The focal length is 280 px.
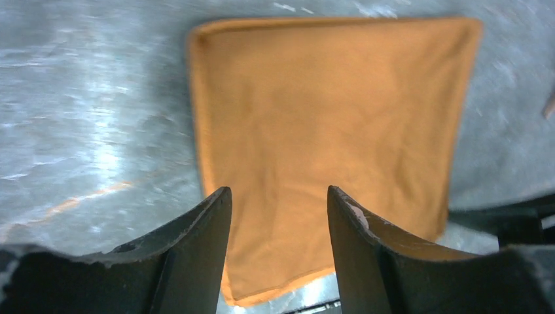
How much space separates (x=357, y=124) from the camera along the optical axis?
0.24m

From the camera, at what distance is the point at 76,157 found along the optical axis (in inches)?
6.93

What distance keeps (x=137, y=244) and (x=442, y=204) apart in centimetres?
33.2

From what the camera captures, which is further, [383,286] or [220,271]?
[220,271]

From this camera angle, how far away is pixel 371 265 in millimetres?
77

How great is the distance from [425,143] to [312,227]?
14.2 centimetres

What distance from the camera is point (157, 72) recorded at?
6.95 inches

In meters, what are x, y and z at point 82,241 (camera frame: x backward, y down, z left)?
(-0.195, 0.058, 0.139)

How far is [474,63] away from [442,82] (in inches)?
1.87

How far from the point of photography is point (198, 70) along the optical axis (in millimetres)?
184

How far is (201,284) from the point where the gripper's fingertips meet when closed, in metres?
0.07

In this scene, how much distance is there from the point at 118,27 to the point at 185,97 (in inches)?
2.10

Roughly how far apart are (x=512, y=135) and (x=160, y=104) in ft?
1.33

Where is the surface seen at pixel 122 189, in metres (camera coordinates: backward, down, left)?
(-0.193, 0.022, 0.110)

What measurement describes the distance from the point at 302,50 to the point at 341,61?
3.4 centimetres

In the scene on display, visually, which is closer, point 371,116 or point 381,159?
point 371,116

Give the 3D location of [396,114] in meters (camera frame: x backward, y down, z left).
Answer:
(-0.258, -0.039, -0.105)

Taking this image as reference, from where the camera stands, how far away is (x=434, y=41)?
0.25 metres

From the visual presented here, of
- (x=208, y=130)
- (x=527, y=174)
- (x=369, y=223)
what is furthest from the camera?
(x=527, y=174)

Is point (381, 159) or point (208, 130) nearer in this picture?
point (208, 130)

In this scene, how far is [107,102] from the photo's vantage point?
172 mm

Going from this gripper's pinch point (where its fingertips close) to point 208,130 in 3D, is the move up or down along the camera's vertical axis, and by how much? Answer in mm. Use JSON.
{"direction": "up", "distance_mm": 38}

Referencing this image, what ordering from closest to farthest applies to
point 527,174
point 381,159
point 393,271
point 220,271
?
point 393,271, point 220,271, point 381,159, point 527,174

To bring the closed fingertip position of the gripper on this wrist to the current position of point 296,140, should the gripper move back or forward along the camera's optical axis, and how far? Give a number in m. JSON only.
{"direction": "forward", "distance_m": 0.081}

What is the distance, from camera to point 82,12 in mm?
152

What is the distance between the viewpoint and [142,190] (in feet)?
0.65

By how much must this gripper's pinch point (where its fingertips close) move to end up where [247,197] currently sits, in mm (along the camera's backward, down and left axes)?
(-85, 14, 26)
